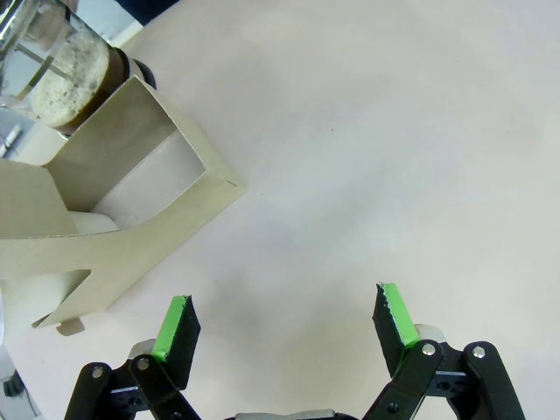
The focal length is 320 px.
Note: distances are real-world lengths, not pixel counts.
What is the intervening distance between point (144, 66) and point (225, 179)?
0.579ft

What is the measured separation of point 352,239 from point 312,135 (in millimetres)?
86

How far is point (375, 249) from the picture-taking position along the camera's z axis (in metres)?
0.231

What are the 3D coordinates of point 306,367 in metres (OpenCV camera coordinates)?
(0.021, 0.121, 0.231)

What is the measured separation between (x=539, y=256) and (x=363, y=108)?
0.201m

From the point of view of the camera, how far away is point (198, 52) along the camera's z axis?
26.5 cm

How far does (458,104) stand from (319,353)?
0.768 ft

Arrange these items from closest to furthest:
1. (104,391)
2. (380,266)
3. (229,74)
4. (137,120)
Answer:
1. (104,391)
2. (137,120)
3. (380,266)
4. (229,74)

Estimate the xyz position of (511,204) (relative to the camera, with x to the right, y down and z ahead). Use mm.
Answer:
(193, -9, 215)

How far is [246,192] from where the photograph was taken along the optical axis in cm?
24.8

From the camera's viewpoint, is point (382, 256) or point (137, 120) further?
point (382, 256)

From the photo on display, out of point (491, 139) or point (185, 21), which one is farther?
point (185, 21)

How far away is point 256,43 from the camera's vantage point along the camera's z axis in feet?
0.843

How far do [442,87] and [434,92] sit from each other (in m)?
0.010

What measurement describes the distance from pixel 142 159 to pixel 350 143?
0.179m

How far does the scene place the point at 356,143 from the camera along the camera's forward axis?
238 millimetres

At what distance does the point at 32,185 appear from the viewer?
5.72 inches

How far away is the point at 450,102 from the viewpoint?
0.229 m

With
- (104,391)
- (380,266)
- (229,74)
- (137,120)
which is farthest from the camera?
(229,74)

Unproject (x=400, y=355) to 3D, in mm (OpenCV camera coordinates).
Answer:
(42, 49, 97)

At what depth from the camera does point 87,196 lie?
0.242 m

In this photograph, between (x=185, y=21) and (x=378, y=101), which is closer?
(x=378, y=101)

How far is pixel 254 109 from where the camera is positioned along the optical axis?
25.2cm
